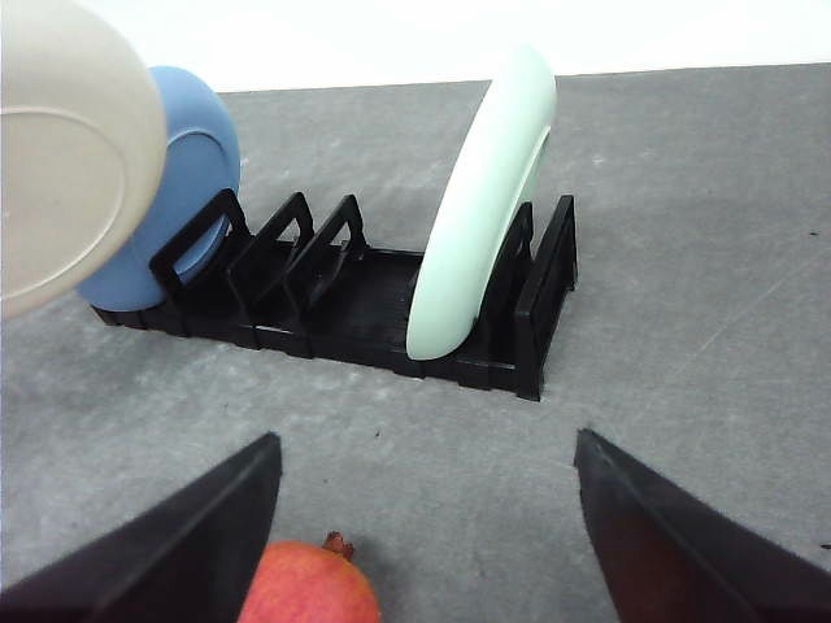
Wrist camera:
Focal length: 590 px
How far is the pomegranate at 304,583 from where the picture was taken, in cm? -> approximately 25.0 cm
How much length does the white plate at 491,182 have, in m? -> approximately 0.173 m
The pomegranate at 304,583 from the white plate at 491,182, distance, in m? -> approximately 0.196 m
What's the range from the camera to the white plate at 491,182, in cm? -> approximately 27.7 cm
